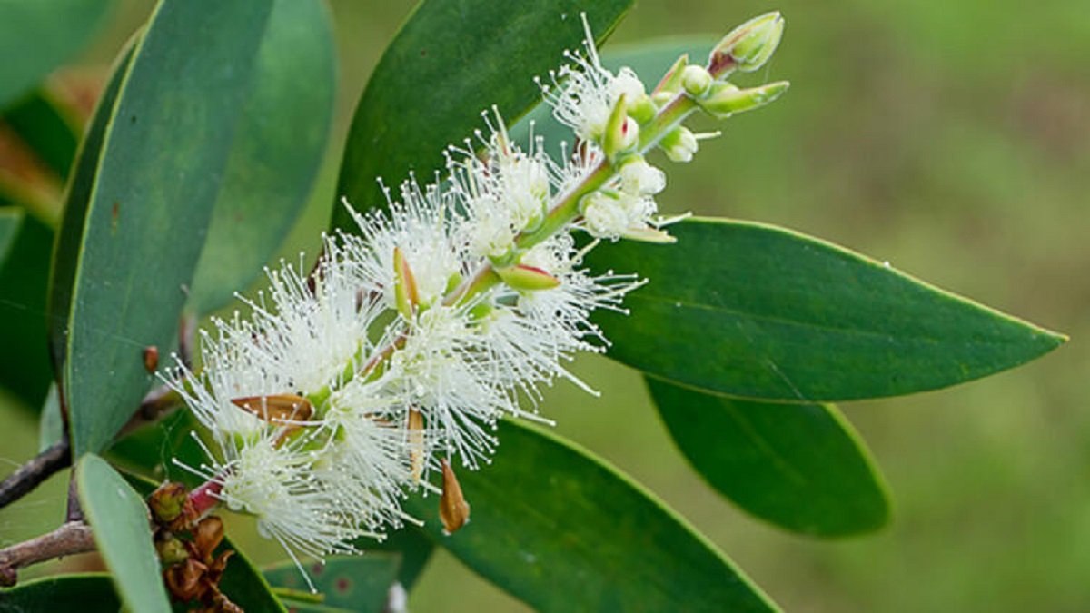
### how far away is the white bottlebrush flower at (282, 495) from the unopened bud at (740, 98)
About 8.3 cm.

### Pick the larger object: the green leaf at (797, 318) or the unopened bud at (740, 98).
Larger one: the green leaf.

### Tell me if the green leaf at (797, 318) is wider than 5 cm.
No.

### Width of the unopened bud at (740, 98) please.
I'd say 0.3 cm.

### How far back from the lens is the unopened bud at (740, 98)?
Around 26.8 cm.

